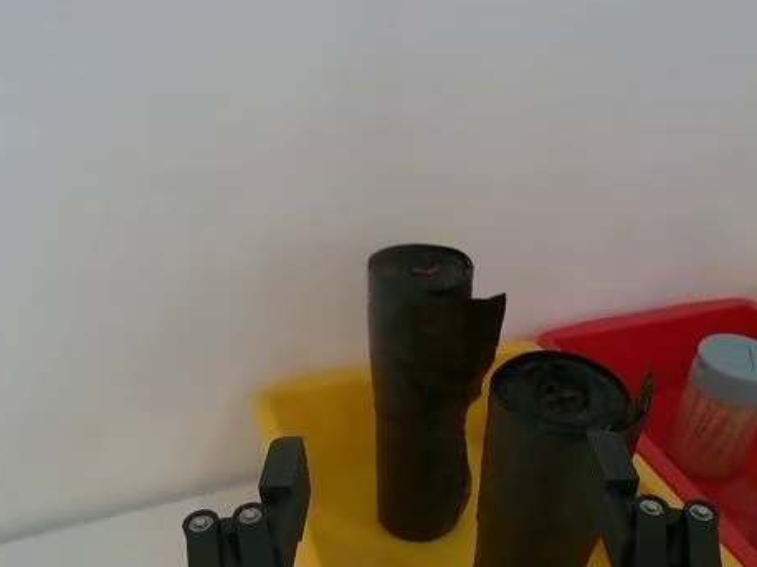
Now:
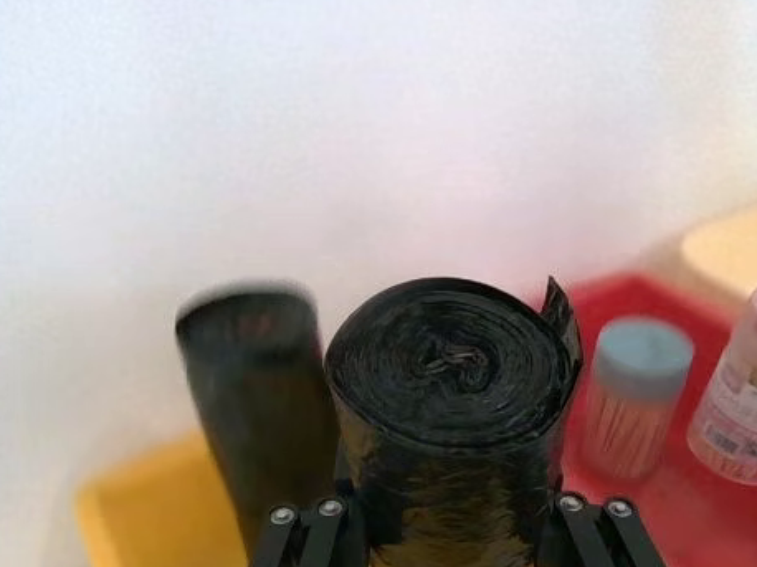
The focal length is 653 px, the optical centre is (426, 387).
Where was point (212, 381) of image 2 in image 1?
[389, 303]
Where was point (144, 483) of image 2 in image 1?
[304, 395]
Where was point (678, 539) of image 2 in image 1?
[747, 534]
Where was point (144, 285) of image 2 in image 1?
[338, 236]
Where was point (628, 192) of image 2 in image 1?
[751, 225]
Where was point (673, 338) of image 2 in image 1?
out of view
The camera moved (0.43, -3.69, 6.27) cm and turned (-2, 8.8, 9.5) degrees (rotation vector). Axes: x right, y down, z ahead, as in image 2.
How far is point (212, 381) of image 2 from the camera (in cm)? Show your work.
In image 1: (389, 303)
Lens distortion: small
With the camera's turn undone = (389, 303) rotated by (2, -8.8, -9.5) degrees = (271, 294)
Shift in y = 294 - 381 = -87 px
Pixels from centre = 294 - 387 = -93 px
Depth = (focal length * move down - pixels from centre * move ahead) / shift = (653 * (-3.69) - (-93) * 6.27) / (-87) = (-2409.57 - (-583.11)) / (-87) = -1826.46 / (-87) = 21.0 cm
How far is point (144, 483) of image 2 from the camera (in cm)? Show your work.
In image 1: (304, 395)
Lens distortion: small
With the camera's turn undone = (304, 395) rotated by (2, -8.8, -9.5) degrees = (198, 402)
Shift in y = 402 - 483 = -81 px
Pixels from centre = 402 - 387 = 15 px
Depth = (focal length * move down - pixels from centre * move ahead) / shift = (653 * (-3.69) - 15 * 6.27) / (-81) = (-2409.57 - 94.05) / (-81) = -2503.62 / (-81) = 30.9 cm
